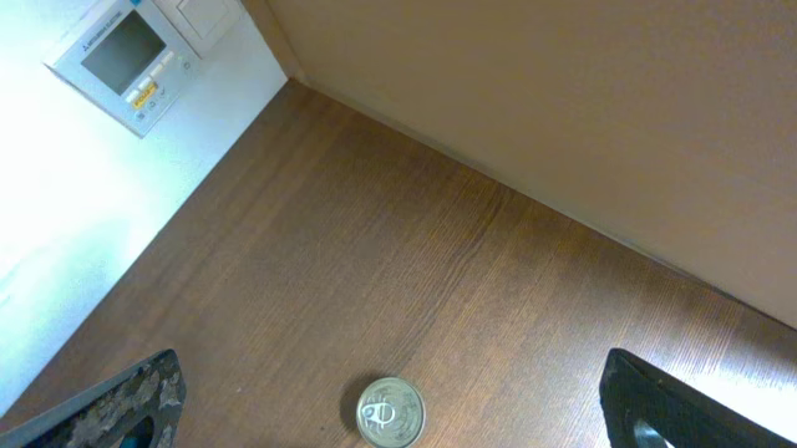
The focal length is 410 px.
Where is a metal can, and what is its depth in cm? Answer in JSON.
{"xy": [391, 410], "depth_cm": 44.4}
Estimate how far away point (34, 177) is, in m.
0.431
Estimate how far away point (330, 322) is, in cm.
52.2
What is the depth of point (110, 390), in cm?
7.1
